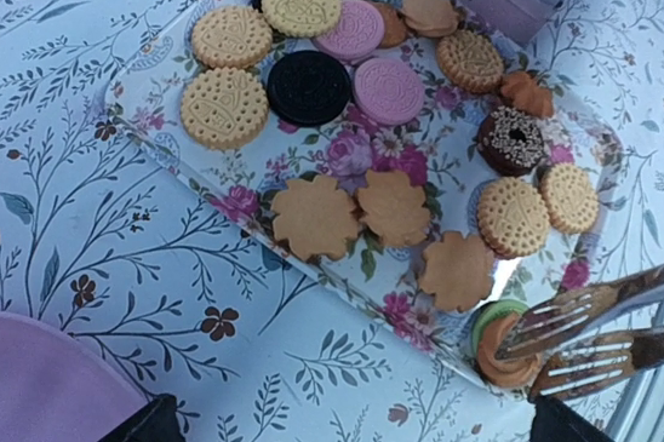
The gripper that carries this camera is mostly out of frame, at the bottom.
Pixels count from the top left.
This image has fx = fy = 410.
Left or right of the gripper: the brown cookie at (458, 260)?
right

Up or down in the image to point at the floral tray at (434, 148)?
up

Say the move that gets the fingers lined up with the pink plate at (46, 400). (in metres)
left 0.157 and down 0.065

Would you need to slide right to line up with the swirl cookie at (224, 107)? Reply YES or NO.
NO.

Which way should the end effector shift to line up with the floral tray, left or right?
right

